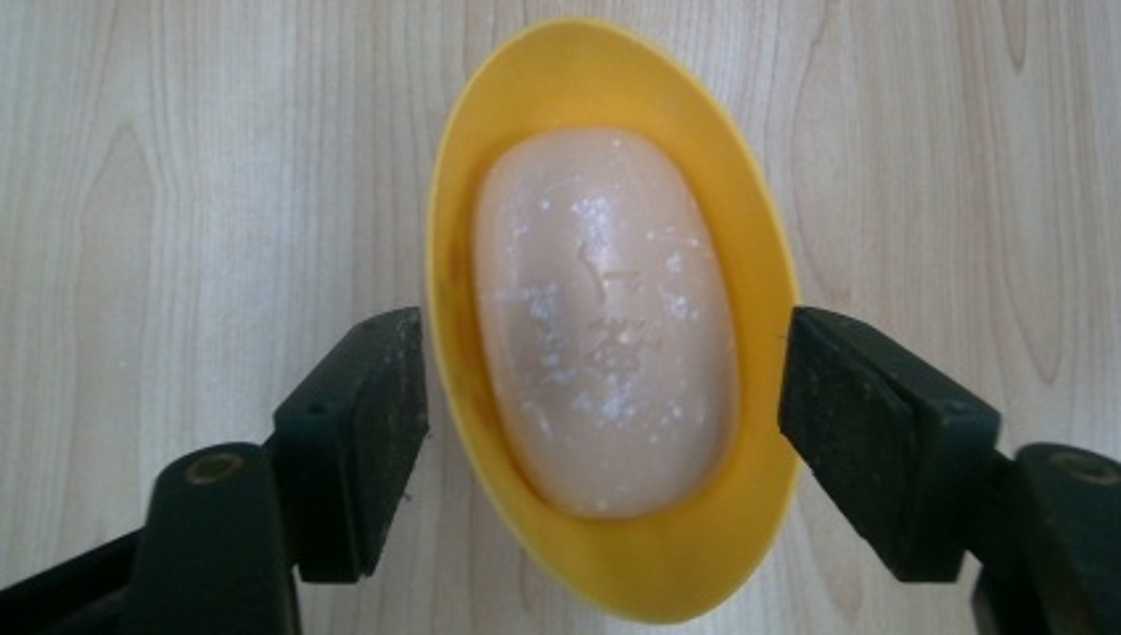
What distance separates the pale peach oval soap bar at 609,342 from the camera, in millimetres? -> 121 mm
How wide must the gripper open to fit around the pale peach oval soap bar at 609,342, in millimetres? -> 54 mm
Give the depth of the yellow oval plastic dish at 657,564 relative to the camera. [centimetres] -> 12.3 cm
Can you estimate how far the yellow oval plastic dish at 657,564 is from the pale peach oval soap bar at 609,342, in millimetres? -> 49 mm
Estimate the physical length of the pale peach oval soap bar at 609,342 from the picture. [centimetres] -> 8.7 cm
